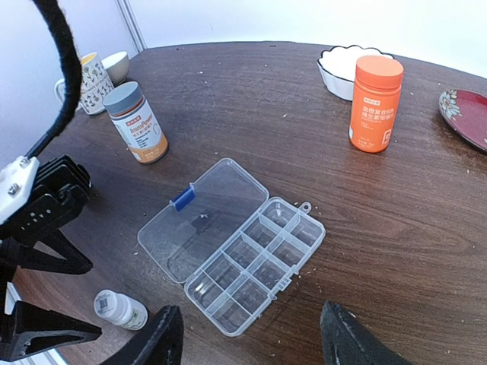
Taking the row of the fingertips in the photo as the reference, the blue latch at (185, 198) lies above it.
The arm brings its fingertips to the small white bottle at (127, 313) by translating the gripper 10.3 cm left, 9.0 cm down and 5.9 cm forward.
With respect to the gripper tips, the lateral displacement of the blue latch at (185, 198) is 6.5 cm left.
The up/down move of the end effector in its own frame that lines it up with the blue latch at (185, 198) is 3.2 cm down.
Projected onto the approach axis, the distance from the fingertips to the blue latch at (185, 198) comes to 16.6 cm.
